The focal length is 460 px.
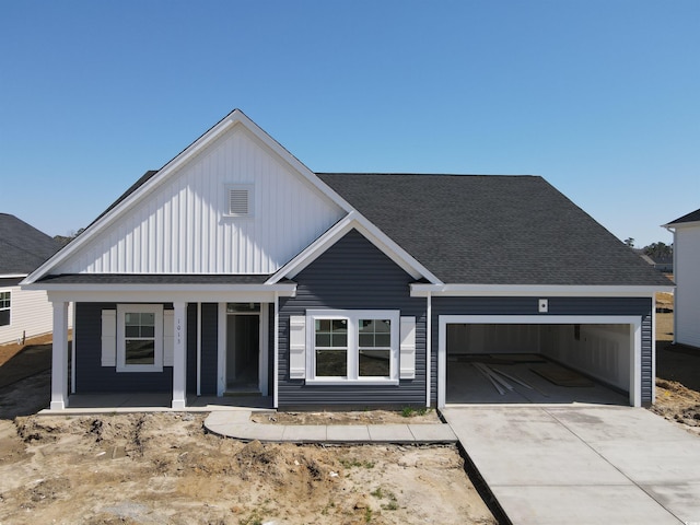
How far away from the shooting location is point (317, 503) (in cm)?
758

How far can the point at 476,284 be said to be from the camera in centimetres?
1214

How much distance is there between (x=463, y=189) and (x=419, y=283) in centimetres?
699

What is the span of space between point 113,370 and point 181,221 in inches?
195

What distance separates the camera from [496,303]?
1250 cm

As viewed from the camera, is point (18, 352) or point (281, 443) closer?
point (281, 443)

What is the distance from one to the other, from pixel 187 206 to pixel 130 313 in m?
3.77

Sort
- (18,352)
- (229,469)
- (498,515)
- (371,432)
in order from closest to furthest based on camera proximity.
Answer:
(498,515) → (229,469) → (371,432) → (18,352)

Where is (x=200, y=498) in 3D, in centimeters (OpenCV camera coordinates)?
(-250, 395, 770)

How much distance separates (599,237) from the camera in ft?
47.8

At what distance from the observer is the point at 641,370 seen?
12656 millimetres

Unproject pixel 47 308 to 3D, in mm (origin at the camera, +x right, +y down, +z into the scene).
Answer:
(-16713, 2569, 25375)

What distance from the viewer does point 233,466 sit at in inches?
348

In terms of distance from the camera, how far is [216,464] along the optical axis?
352 inches

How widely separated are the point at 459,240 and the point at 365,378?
17.1 feet

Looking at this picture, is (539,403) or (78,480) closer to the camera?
(78,480)

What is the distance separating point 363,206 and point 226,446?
9.26 meters

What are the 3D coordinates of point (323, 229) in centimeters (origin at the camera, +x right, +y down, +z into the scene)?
(-74, -92, 1269)

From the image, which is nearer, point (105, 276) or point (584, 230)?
point (105, 276)

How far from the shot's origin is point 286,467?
8727 mm

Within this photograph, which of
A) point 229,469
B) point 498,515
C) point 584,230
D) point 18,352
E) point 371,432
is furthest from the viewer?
point 18,352

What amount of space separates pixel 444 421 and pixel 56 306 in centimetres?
1041

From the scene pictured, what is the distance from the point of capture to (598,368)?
49.5 feet
